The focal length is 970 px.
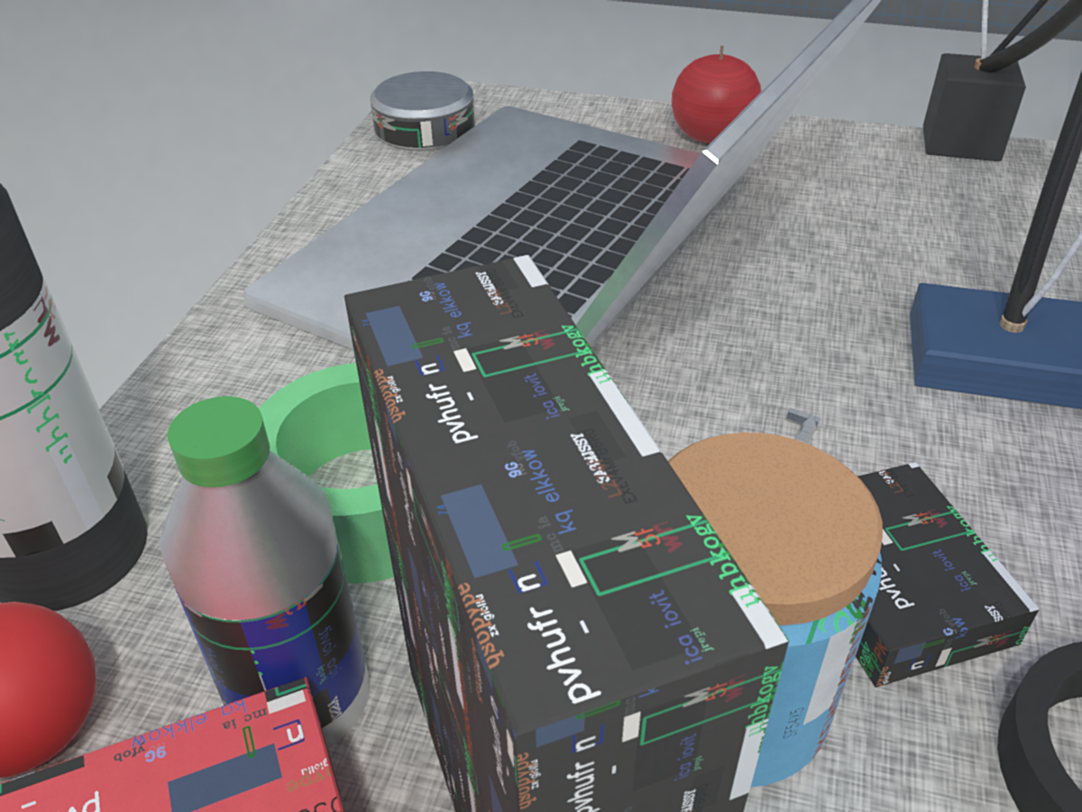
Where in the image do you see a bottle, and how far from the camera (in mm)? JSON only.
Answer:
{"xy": [261, 566], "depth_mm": 325}

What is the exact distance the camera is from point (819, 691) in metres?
0.344

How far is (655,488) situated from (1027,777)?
24.2 cm

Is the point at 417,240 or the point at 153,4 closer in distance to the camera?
the point at 417,240

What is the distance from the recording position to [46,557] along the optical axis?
1.417ft

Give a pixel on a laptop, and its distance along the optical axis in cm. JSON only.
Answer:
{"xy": [541, 207], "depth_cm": 70.0}

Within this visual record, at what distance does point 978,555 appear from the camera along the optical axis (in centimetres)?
43.7

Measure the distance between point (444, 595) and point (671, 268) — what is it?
18.19 inches

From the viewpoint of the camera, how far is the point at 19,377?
0.381 meters

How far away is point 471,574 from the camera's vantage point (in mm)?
212

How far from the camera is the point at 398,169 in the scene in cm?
77.2

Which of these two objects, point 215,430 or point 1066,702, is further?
point 1066,702

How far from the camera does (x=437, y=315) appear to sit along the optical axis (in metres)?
0.283

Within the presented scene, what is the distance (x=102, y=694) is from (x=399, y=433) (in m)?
0.261

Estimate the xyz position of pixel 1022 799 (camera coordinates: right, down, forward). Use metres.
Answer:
(0.185, 0.151, 0.374)

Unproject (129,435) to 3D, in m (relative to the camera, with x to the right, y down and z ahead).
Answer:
(-0.230, 0.016, 0.544)

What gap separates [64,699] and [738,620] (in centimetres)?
29.1

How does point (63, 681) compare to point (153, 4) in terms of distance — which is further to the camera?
point (153, 4)

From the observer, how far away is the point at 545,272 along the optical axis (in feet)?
2.092
